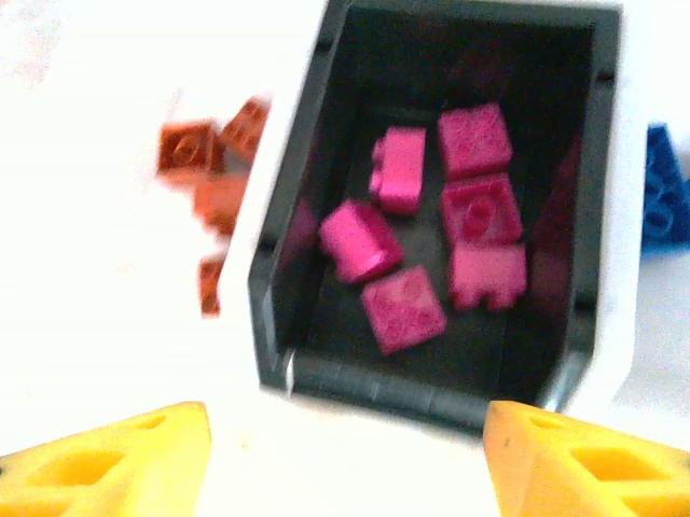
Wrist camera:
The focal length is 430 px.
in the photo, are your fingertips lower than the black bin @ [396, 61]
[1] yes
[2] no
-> 1
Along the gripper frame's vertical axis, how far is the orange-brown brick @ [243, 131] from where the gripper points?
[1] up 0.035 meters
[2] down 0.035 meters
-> 1
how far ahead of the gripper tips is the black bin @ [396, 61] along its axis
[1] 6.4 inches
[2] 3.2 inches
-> 1
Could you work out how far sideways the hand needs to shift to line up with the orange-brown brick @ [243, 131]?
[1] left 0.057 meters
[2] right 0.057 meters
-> 1
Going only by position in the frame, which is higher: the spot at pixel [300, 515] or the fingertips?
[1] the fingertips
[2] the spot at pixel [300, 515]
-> 1
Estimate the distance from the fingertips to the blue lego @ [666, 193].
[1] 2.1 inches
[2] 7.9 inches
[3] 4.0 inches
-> 2
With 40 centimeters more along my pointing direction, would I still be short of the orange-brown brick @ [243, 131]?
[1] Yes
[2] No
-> 2
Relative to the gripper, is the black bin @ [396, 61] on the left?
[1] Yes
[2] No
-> 2
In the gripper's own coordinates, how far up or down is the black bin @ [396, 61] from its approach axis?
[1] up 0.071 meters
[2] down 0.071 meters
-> 1
